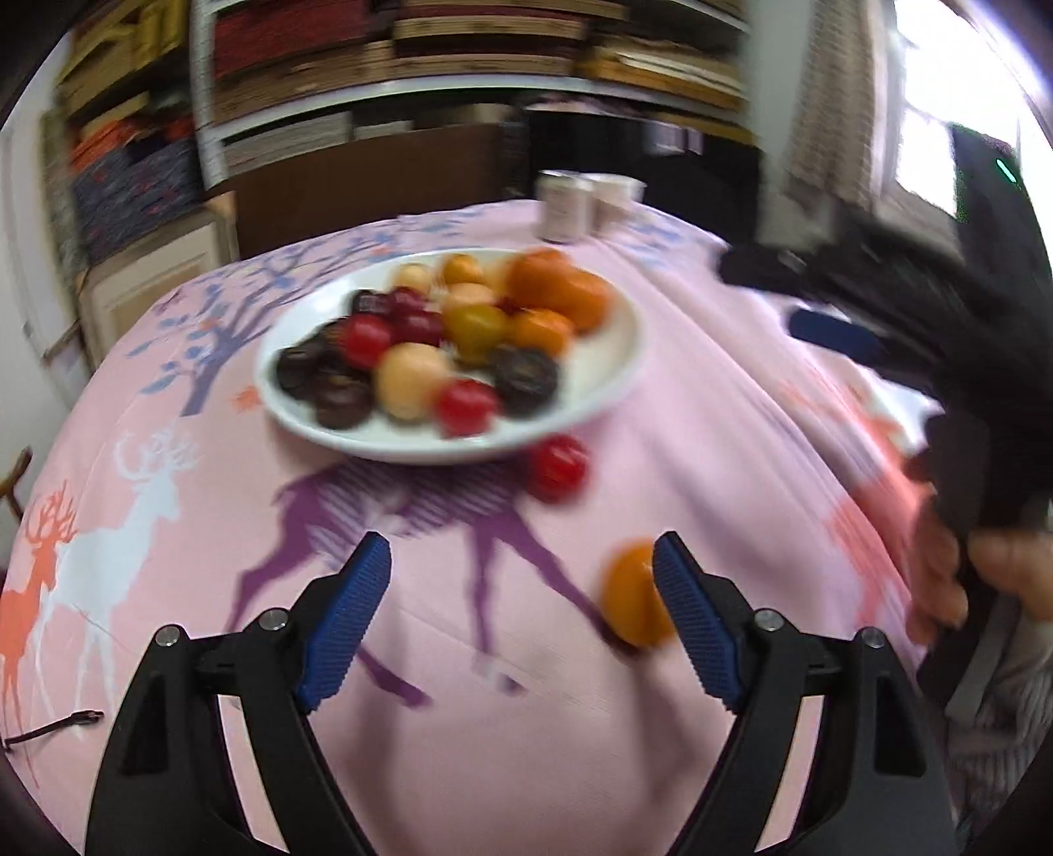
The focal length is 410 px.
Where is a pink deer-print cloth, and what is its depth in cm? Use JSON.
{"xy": [487, 723], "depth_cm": 11.5}
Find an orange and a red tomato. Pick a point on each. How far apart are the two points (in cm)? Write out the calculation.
Orange: pixel (630, 602), depth ≈ 12.9 cm
Red tomato: pixel (466, 408), depth ≈ 18.9 cm
Gap across the image ≈ 9.5 cm
Depth gap = 18.9 - 12.9 = 6.0 cm
Straight-line distance = √(gap across the image² + depth gap²) = √(9.5² + 6.0²) = 11.2 cm
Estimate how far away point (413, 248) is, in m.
0.45
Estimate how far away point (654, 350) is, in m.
0.28
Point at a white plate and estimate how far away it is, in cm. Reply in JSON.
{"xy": [601, 363], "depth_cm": 25.0}
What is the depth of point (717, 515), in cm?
17.9
